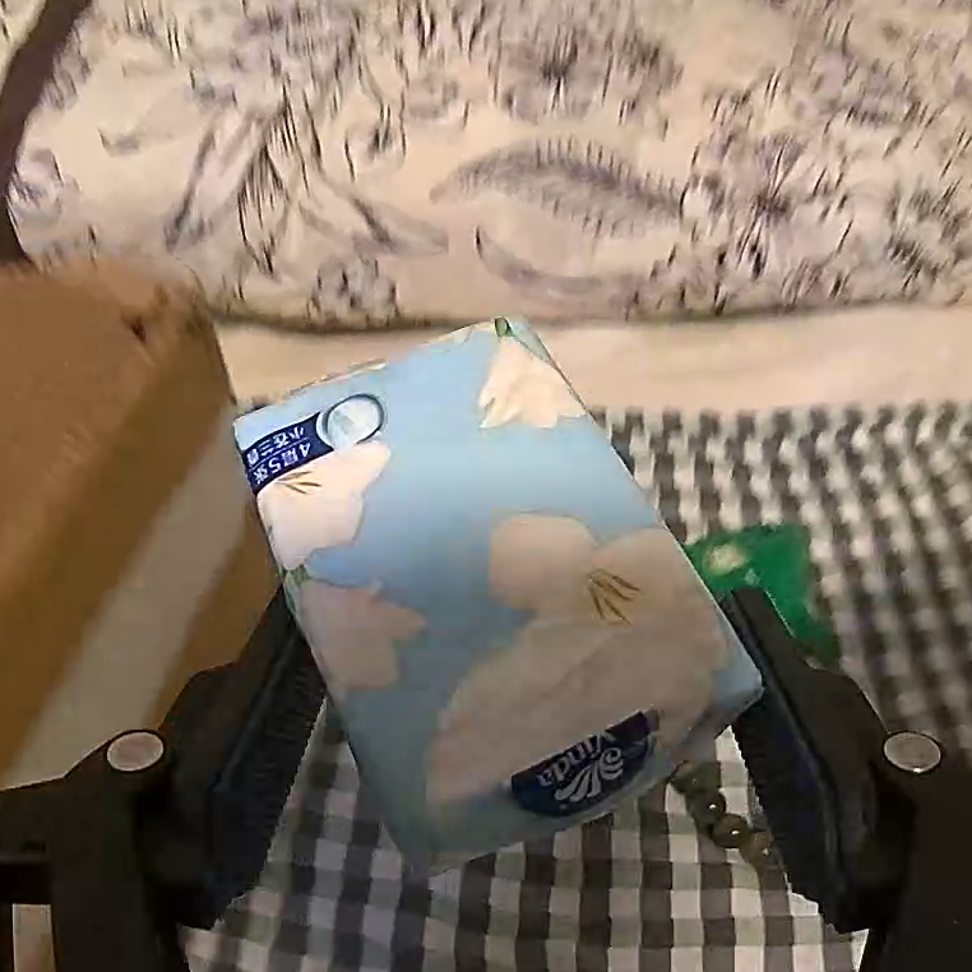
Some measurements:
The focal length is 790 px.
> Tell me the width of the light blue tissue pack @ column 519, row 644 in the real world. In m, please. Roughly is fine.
Close to 0.05 meters.
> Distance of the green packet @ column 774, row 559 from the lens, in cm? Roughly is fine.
30 centimeters or so.
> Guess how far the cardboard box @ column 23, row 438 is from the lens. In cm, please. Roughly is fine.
About 25 centimeters.
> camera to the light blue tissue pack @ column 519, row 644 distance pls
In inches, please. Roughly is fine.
Roughly 4 inches from the viewpoint.
